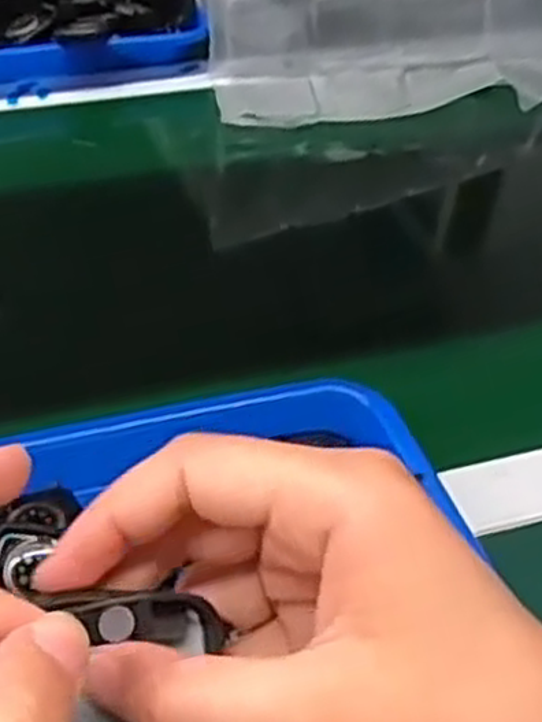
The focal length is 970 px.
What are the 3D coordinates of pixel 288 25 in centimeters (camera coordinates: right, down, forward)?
(1.3, -25.1, 75.5)

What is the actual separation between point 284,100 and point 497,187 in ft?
4.027

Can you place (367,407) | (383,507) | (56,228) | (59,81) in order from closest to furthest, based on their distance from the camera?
(383,507), (367,407), (59,81), (56,228)

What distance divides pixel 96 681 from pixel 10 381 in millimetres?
914

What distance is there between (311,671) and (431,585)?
30 millimetres

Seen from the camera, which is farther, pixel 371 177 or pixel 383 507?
pixel 371 177

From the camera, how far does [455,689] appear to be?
19.2 cm

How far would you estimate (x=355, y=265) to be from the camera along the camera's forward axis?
6.565ft

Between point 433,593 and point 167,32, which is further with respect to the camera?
point 167,32

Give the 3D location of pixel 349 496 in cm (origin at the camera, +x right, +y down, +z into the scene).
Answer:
(1.6, 2.8, 20.1)

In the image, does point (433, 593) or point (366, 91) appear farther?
point (366, 91)

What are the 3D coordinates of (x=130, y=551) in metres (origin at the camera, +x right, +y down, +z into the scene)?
(-0.031, 0.042, 0.214)

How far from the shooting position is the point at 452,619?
0.638ft

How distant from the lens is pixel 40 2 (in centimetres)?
77.3

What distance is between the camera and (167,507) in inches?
8.28

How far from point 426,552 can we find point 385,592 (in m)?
0.012

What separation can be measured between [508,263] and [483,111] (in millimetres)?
1265

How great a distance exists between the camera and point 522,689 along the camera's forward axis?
0.193 metres

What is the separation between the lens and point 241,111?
0.730 meters

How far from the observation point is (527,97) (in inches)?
29.33

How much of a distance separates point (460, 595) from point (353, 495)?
30 mm

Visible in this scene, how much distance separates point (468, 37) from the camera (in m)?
0.759

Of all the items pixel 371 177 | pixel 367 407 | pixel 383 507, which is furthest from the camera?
pixel 371 177
